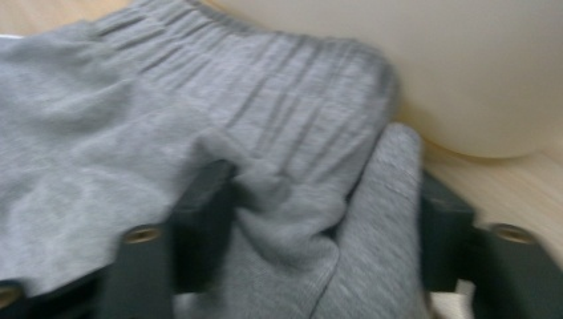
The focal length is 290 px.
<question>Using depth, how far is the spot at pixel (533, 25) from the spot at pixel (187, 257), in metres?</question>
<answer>0.093 metres</answer>
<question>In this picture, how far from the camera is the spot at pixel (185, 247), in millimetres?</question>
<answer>65 millimetres</answer>
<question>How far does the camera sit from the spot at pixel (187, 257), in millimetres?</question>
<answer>65 millimetres</answer>
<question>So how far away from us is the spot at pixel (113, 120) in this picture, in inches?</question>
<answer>4.0 inches</answer>
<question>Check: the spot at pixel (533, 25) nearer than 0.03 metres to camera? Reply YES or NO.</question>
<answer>NO</answer>
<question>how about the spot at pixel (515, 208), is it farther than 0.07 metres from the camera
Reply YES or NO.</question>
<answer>YES</answer>
